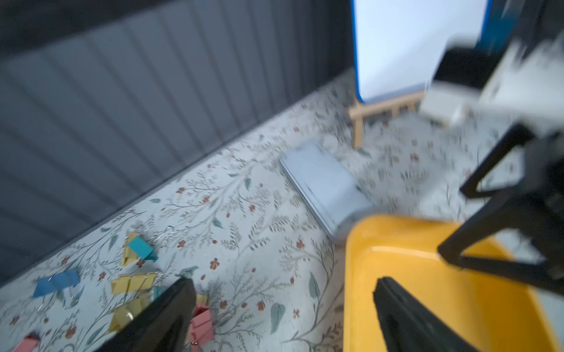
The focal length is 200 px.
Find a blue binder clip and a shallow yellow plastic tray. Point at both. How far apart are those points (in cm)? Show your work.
Blue binder clip: at (138, 245), depth ≈ 34.0 cm
Shallow yellow plastic tray: at (490, 308), depth ≈ 21.7 cm
Gap across the image ≈ 47.9 cm
Depth gap = 34.0 − 21.7 = 12.3 cm
Total distance = √(gap across the image² + depth gap²) = √(47.9² + 12.3²) = 49.5 cm
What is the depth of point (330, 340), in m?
0.24
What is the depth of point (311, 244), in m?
0.31
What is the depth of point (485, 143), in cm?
36.3
